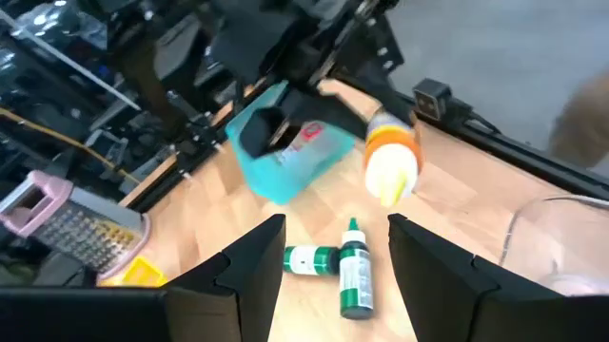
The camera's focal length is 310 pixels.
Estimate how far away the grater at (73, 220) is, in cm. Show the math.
Real size ≈ 13.5 cm
Edges: (57, 251), (90, 192)
Size in the image = √((90 - 57)² + (251 - 192)²) = 68 px
Depth = focal length · real size / size in the image = 310 · 13.5 / 68 = 61.5 cm
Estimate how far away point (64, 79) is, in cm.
101.0
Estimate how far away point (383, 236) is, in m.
0.380
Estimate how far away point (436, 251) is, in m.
0.076
